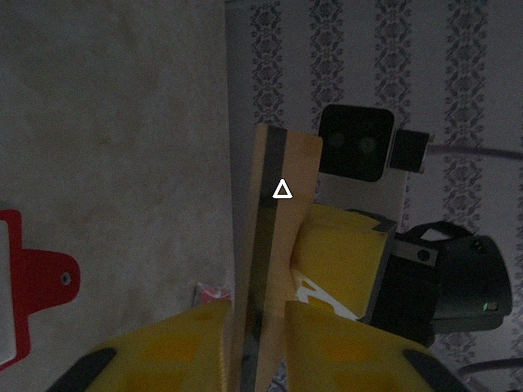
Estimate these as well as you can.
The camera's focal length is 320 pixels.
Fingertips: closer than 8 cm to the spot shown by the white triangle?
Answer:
yes
